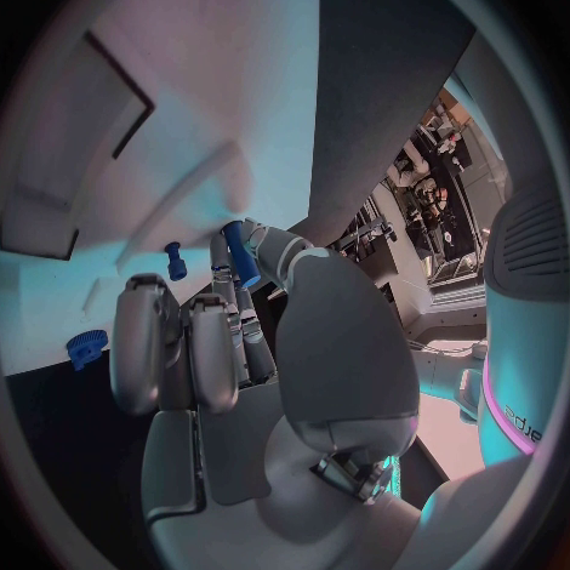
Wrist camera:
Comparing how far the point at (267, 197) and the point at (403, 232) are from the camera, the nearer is the point at (267, 197).
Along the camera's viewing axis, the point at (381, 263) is 52.8 inches out.
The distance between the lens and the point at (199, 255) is 5.6 inches.
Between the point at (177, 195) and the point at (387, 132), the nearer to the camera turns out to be the point at (177, 195).
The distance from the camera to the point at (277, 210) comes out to 6.5 inches.
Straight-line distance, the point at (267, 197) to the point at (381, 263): 59.2 inches.
